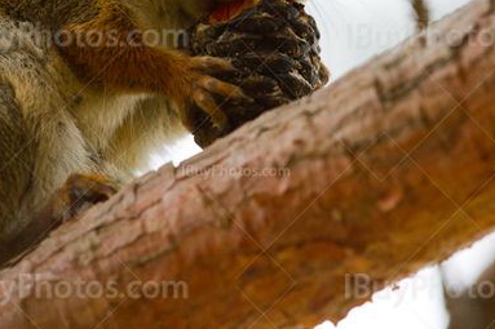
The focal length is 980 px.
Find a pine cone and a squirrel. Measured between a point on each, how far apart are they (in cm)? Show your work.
Pine cone: pixel (261, 59), depth ≈ 21.1 cm
Squirrel: pixel (21, 58), depth ≈ 23.0 cm
Difference in the image plane ≈ 5.5 cm
Depth difference = 23.0 - 21.1 = 1.9 cm
Straight-line distance = √(difference in the image plane² + depth difference²) = √(5.5² + 1.9²) = 5.8 cm
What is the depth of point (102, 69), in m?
0.238
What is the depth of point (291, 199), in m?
0.160
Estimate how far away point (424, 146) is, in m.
0.151
